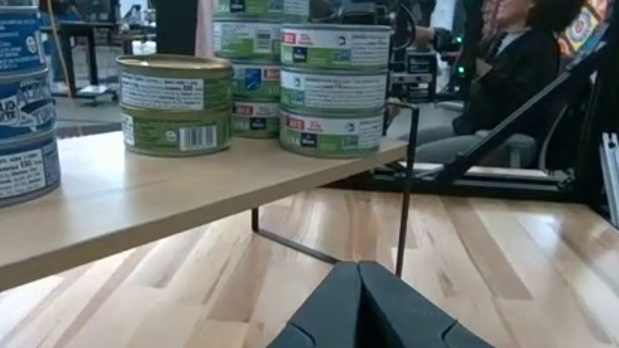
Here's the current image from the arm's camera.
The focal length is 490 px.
- Suppose a fan blew on the green-labelled tin @ (x=162, y=132) from the side that faces away from the centre of the picture. Which way would it get pushed, right or left?
- right
- Would tapping the green-labelled tin @ (x=162, y=132) from the left move it closer to the middle of the image?
- yes
